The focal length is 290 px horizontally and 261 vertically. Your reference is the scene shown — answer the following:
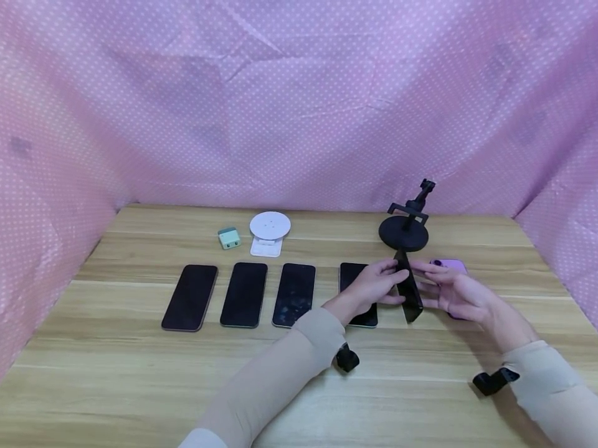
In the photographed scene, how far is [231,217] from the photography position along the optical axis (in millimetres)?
711

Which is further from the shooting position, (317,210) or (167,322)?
(317,210)

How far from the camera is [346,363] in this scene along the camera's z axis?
1.440ft

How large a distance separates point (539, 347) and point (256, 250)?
50.2 cm

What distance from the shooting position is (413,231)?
66.7 cm

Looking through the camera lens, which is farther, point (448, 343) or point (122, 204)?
point (122, 204)

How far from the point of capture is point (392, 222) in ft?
2.22

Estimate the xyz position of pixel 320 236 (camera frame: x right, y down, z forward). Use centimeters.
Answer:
(5.2, 3.4, 68.2)

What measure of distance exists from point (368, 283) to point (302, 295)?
5.39 inches

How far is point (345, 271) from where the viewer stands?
0.60 meters

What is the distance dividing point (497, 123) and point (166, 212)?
745 millimetres

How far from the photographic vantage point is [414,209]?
1.816ft

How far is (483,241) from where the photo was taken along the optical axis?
0.68 meters

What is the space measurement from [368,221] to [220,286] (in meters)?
0.40

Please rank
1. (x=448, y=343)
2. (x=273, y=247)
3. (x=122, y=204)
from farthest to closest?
1. (x=122, y=204)
2. (x=273, y=247)
3. (x=448, y=343)

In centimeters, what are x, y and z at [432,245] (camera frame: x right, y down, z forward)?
(31.3, 5.5, 67.7)

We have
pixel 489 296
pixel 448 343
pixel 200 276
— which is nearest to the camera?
pixel 489 296

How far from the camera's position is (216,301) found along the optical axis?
544mm

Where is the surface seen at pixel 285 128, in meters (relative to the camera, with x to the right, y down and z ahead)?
(-0.026, -0.205, 0.557)

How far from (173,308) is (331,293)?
0.30 meters

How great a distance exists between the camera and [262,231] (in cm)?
66.1

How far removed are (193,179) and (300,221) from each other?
0.900 feet

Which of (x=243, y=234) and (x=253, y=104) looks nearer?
(x=253, y=104)
